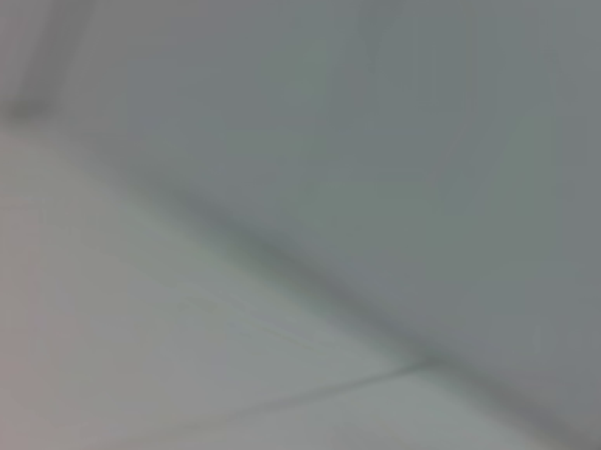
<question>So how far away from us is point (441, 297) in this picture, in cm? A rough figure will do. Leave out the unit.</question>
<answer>90</answer>
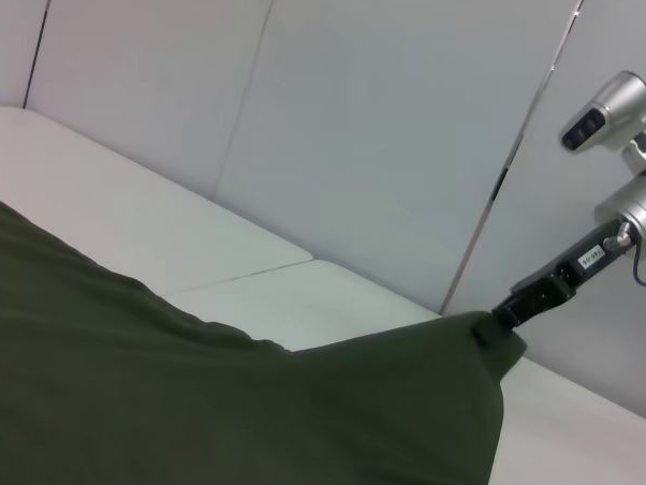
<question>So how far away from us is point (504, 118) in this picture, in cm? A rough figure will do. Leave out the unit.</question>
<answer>74</answer>
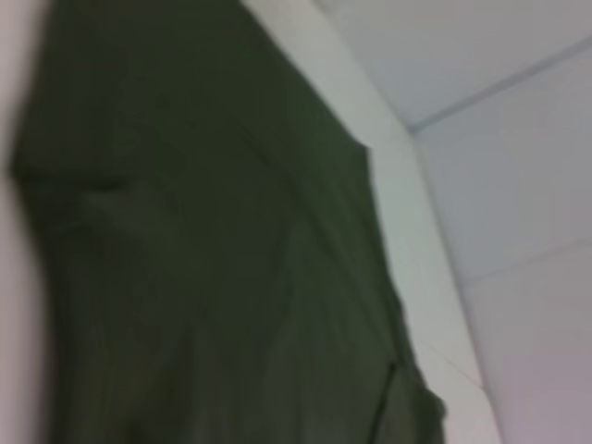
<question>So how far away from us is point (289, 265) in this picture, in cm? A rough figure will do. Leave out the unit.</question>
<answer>49</answer>
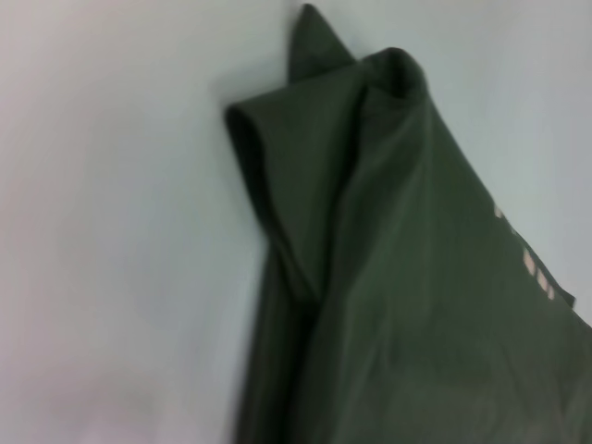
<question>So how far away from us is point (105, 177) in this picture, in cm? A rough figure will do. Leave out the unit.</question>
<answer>18</answer>
